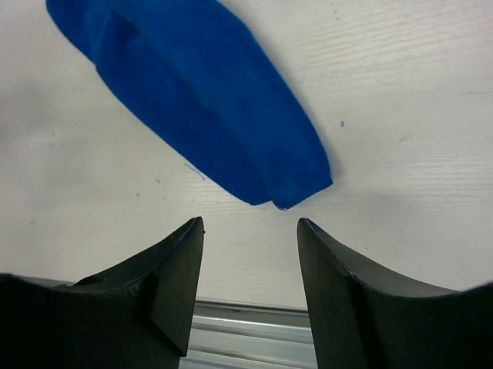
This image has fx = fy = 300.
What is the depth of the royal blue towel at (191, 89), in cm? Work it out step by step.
Real size ≈ 11.5 cm
Opposite edges: (149, 125), (252, 38)
Size in the image = sqrt((252 - 149)^2 + (125 - 38)^2) = 135 px
Depth = focal length * real size / size in the image = 300 * 11.5 / 135 = 25.6 cm
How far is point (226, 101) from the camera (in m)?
0.240
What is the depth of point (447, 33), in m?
0.189
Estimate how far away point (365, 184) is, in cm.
23.1
